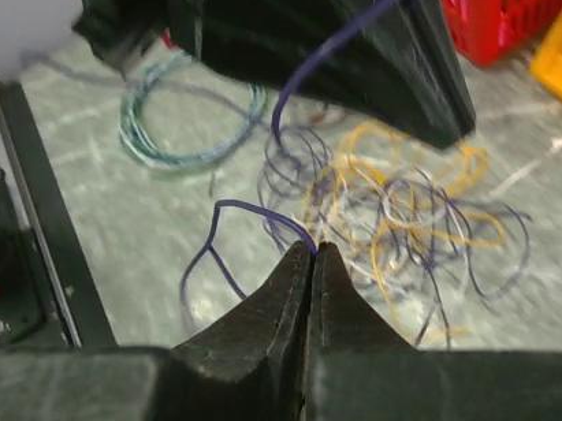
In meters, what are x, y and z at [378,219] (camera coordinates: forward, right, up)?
(0.465, 0.085, -0.008)

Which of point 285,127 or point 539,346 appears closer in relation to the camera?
point 539,346

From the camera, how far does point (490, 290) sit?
40.6 centimetres

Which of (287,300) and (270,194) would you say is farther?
(270,194)

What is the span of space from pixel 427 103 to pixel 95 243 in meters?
0.470

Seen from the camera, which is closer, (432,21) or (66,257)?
(432,21)

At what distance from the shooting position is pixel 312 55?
0.460 ft

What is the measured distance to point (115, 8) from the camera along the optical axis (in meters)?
0.130

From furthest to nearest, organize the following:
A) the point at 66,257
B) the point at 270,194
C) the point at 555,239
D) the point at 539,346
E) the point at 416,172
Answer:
the point at 66,257, the point at 270,194, the point at 416,172, the point at 555,239, the point at 539,346

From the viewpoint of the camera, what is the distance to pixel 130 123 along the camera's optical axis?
60.4cm

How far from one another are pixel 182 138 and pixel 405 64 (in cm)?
47.0

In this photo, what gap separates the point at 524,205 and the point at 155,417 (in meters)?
0.446

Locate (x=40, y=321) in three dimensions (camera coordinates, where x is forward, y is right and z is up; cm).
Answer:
(52.0, -22.0, -10.2)

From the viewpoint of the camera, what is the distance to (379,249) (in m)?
0.451

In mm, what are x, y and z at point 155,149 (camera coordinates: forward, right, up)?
(581, -132, 65)

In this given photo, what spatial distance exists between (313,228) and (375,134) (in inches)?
4.34

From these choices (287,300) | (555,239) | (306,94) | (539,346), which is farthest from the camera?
(555,239)

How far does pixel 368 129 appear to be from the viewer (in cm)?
51.1

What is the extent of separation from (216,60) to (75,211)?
1.545 ft

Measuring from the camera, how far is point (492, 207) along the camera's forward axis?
436mm

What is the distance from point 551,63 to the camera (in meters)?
0.434

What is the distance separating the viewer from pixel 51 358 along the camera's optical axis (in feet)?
0.118

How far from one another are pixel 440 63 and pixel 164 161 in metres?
0.456
